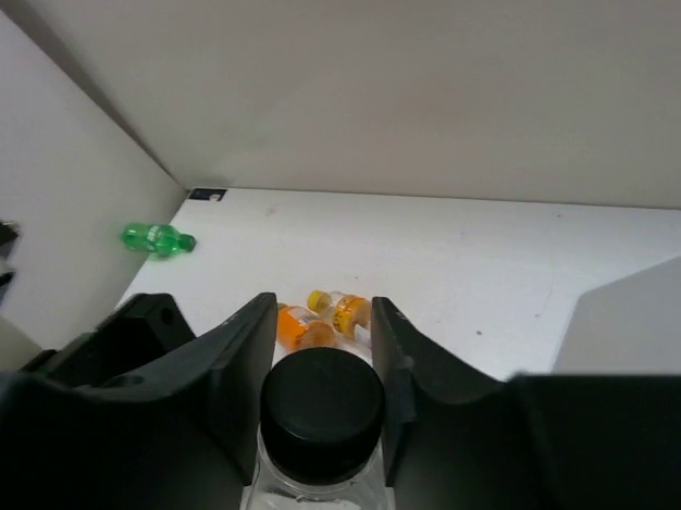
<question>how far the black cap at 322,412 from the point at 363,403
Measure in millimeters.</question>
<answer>11 millimeters</answer>
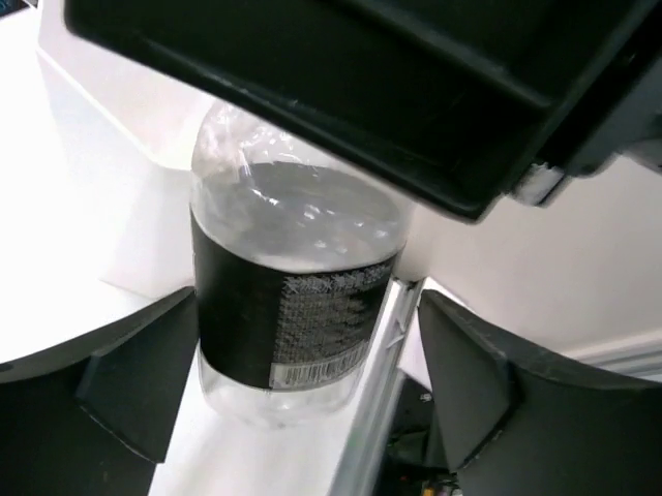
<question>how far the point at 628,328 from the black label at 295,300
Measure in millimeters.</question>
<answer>712 millimeters</answer>
